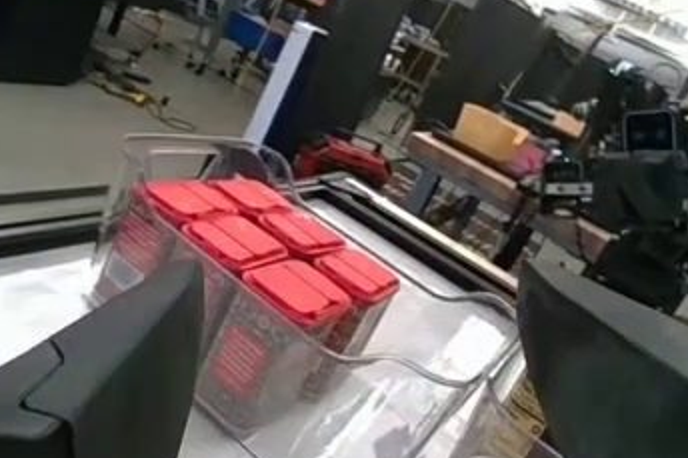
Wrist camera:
The left/right displacement of the red boxy spice container seen at [289, 307] relative to the tool tip is 2.1cm left.
The forward offset of the red spice box seen at [301, 233] from the gripper's fingertips along the gripper's axis is 31.2cm.
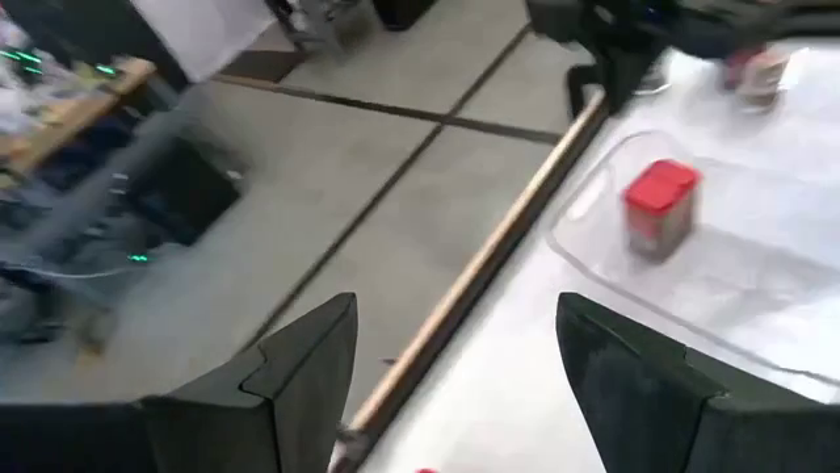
The left/right displacement of the red-lidded boxy spice container seen at [660, 196] relative to the tool tip is 21.5cm right.
The forward offset of the red-lidded boxy spice container seen at [660, 196] from the gripper's fingertips along the gripper's axis is 29.6cm.
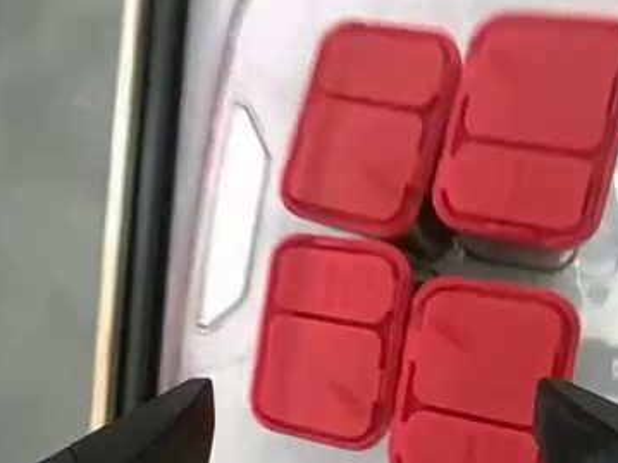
The left/right displacement of the red boxy spice tin seen at [338, 279] relative to the tool tip is 0.7cm left.
The forward offset of the red boxy spice tin seen at [338, 279] from the gripper's fingertips along the gripper's axis is 7.1cm.
